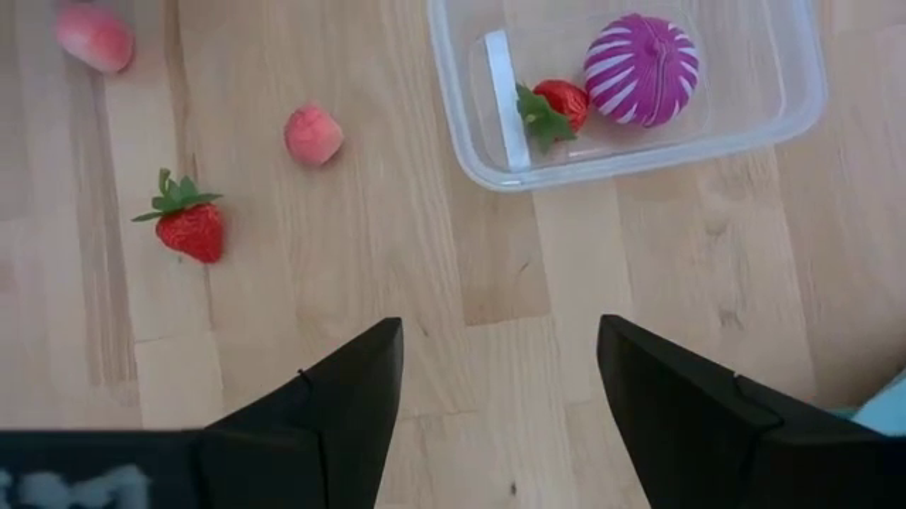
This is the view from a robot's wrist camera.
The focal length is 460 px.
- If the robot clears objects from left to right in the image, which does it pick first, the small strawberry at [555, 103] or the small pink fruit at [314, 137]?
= the small pink fruit
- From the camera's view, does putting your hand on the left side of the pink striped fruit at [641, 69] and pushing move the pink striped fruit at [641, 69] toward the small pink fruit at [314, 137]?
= no
